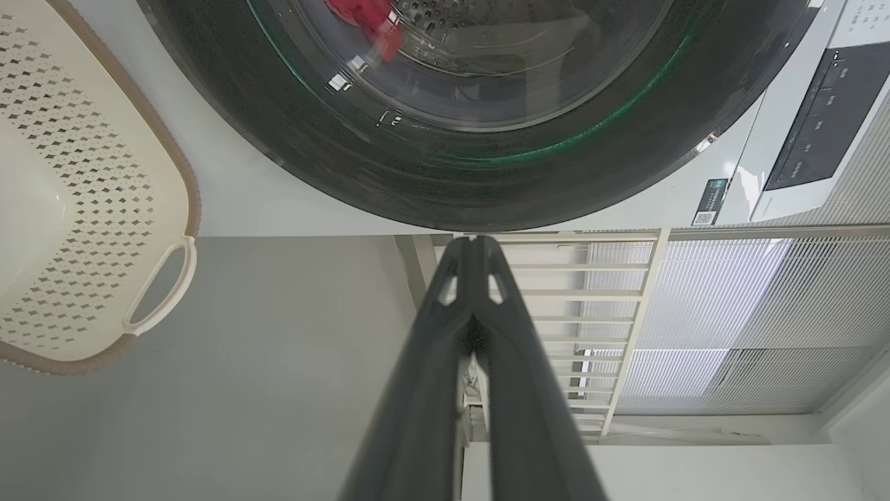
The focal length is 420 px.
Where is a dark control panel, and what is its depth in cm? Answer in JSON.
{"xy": [832, 115], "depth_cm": 39.1}
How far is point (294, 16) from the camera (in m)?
0.341
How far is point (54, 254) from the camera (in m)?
0.428
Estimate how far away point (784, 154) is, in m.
0.418
